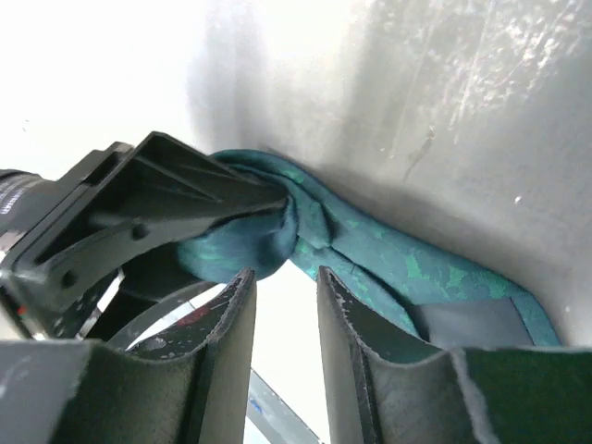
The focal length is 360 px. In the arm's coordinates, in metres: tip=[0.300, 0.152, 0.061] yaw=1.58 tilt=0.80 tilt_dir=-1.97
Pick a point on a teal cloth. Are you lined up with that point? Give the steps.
Teal cloth: at (391, 270)
Where the gripper would land if lowered vertically: (352, 229)
Gap right in the image ≈ 0.025 m
Gap up in the image ≈ -0.011 m
Image right, in the arm's axes = (cos(yaw), sin(yaw)) = (cos(1.58), sin(1.58)) = (-0.009, 1.000)
Image up, in the arm's axes = (-sin(yaw), cos(yaw)) = (-1.000, -0.009)
Move = gap right * image right + gap up * image up = 0.025 * (-0.009, 1.000) + (-0.011) * (-1.000, -0.009) = (0.011, 0.025) m
New position = tip + move = (0.300, 0.152) + (0.011, 0.025) = (0.311, 0.177) m
Distance to move = sqrt(0.011^2 + 0.025^2) = 0.027 m
Lined up (within 0.02 m)? 0.027 >= 0.02, so no
